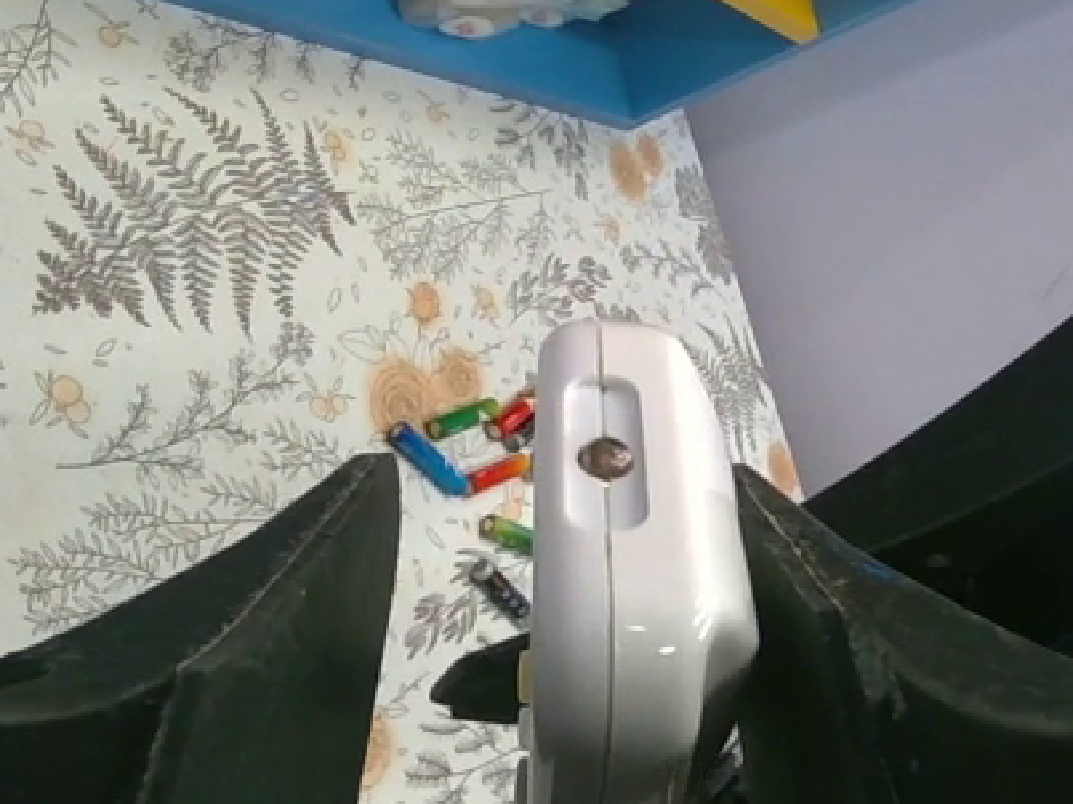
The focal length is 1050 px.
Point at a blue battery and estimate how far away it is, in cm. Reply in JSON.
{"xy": [437, 467], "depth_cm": 45.4}
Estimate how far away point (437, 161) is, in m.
0.522
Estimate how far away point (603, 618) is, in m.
0.093
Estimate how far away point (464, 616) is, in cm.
45.5
